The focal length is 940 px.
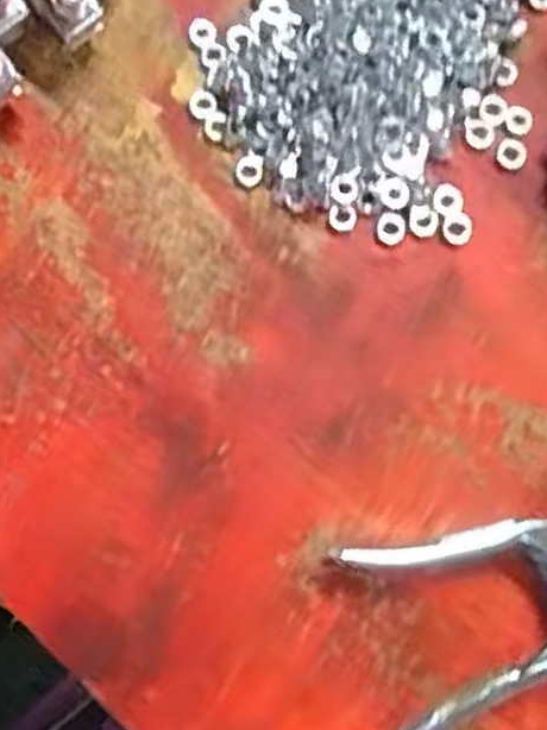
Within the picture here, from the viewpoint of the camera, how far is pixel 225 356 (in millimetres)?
411

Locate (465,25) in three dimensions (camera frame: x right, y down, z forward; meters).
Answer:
(0.088, -0.156, 0.433)

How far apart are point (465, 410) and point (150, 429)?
5.38 inches

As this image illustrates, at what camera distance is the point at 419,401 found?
414mm

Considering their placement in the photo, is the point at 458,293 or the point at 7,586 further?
the point at 458,293

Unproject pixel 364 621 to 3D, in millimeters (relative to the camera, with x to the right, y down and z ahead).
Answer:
(37, 105, 396)

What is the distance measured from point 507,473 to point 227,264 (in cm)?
15.1

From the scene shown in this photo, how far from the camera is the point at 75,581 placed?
388 mm

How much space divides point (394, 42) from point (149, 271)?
0.150 m

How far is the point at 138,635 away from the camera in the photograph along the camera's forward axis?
15.24 inches

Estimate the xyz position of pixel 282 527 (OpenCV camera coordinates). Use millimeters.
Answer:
(3, 68, 400)

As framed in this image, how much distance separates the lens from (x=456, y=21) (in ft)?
1.404

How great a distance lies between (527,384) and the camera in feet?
1.379

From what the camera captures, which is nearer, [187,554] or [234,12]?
[187,554]

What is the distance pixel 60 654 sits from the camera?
381 millimetres

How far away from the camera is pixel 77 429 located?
0.397 m

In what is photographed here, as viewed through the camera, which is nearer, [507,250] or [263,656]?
[263,656]

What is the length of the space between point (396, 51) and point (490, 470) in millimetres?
188

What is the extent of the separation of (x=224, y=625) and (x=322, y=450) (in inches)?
3.31

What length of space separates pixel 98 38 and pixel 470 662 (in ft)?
1.048

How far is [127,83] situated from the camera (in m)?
0.429
